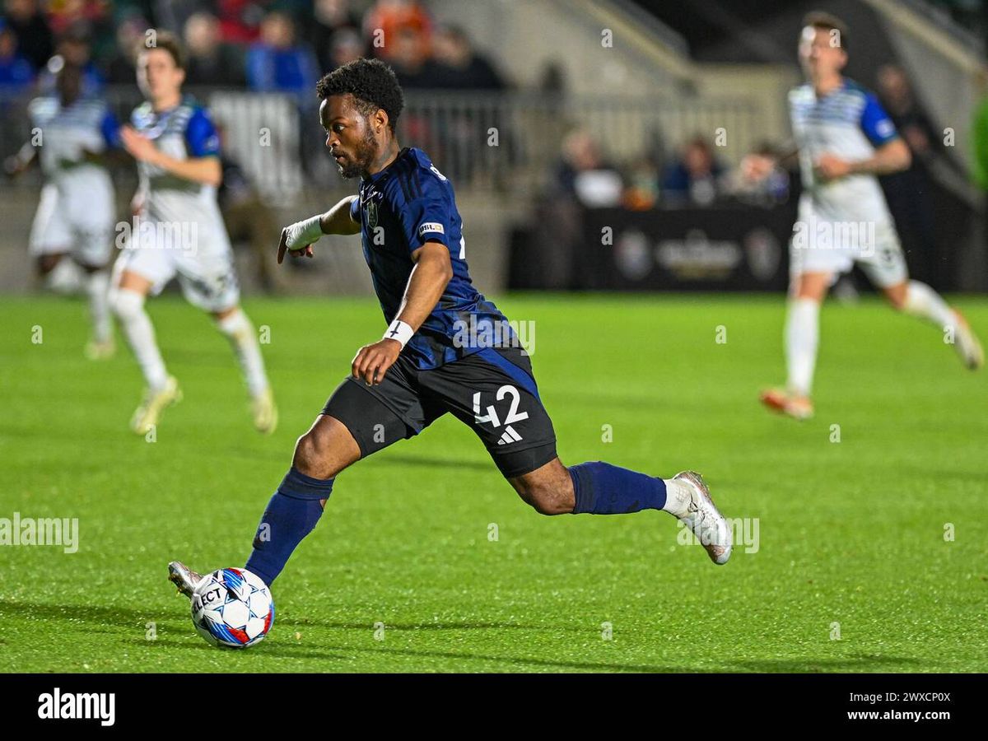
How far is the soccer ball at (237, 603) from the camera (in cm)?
558.2
